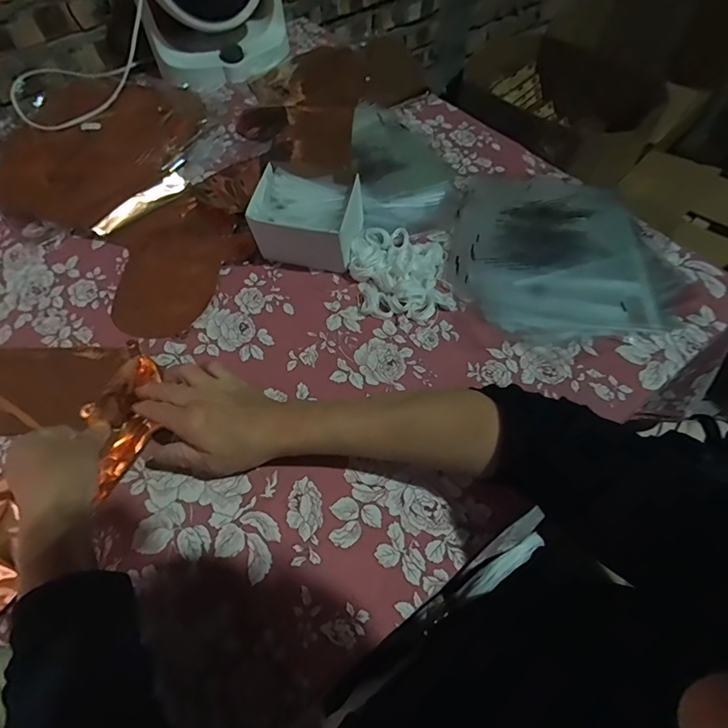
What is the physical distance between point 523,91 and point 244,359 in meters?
1.461

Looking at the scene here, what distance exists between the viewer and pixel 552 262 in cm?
54.7

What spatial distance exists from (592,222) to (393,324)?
0.297 m

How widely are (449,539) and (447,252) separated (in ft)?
1.147

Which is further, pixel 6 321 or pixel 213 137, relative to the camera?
pixel 213 137

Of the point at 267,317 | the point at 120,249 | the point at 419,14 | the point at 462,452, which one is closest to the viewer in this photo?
the point at 462,452

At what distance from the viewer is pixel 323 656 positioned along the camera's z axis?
0.350 m

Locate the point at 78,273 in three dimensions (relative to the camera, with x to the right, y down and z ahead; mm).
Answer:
(-372, -118, 580)

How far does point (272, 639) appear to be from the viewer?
356 mm

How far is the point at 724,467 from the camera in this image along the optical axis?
0.689 m

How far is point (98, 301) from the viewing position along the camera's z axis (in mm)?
550

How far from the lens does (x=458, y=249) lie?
574 millimetres

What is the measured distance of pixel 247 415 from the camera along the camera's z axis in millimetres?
397

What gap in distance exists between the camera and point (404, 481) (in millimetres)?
421

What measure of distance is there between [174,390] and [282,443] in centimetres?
12.7

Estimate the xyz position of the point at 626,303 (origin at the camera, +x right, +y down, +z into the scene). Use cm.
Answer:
(29.6, -6.8, 50.3)

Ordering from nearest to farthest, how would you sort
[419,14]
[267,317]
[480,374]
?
[480,374], [267,317], [419,14]

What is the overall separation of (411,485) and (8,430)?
0.419 metres

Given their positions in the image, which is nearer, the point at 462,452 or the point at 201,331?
the point at 462,452

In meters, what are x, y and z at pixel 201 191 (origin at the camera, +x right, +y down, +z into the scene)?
(-0.242, -0.255, 0.661)

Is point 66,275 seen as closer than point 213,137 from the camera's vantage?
Yes

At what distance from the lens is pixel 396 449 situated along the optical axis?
0.365 meters

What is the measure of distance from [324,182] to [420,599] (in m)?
0.454
